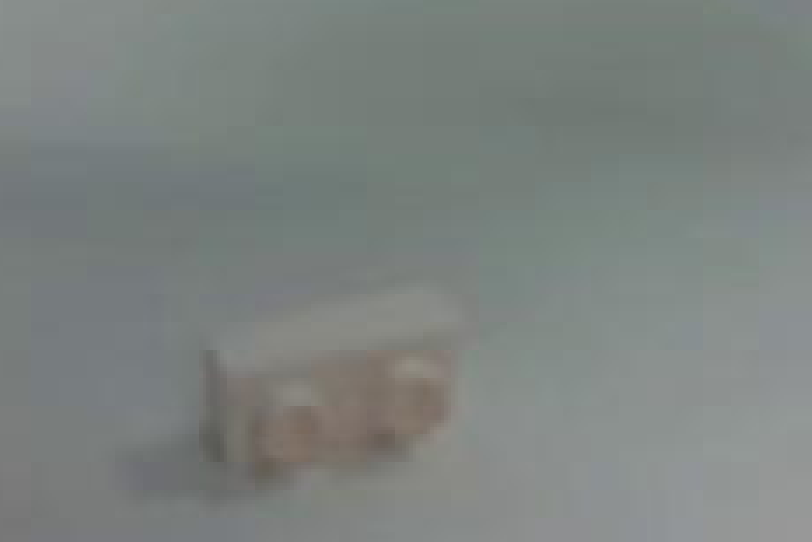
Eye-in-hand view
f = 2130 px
how wide the white block seen at (337, 382) is? ~1.9 centimeters.
Looking at this photo, what's the depth of the white block seen at (337, 382)? ~26.6 centimeters.
Actual length of the white block seen at (337, 382), please. ~3.3 centimeters.
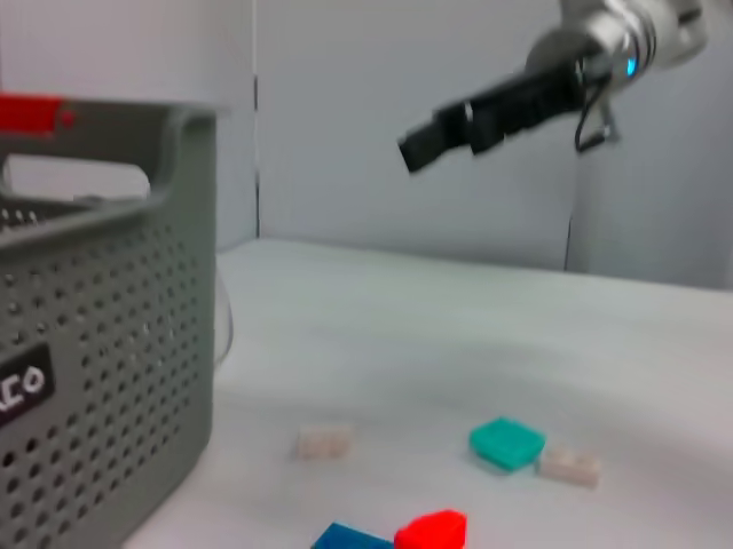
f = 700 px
how wide the teal block seen at (505, 443) is? ~3.6 centimeters.
Looking at this photo, what's the depth of the teal block seen at (505, 443)? ~39.8 centimeters.
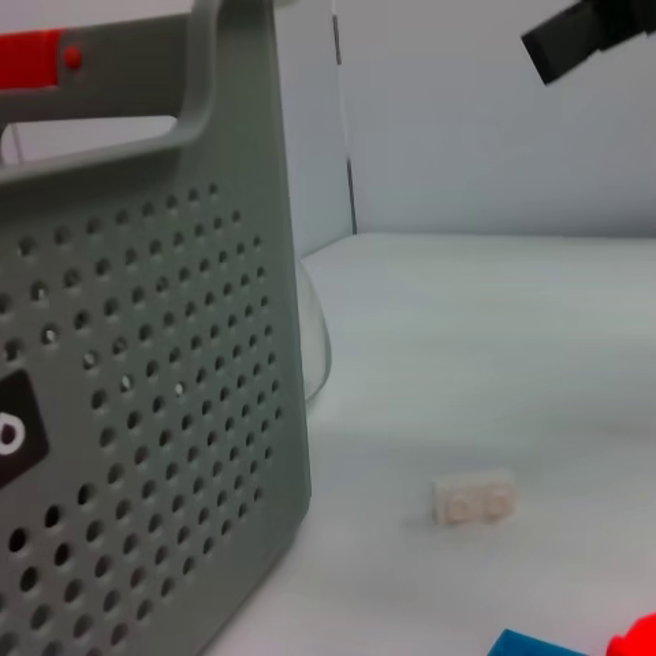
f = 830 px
Looking at this photo, what's the depth of the white block seen at (465, 498)? ~32.0 centimeters.
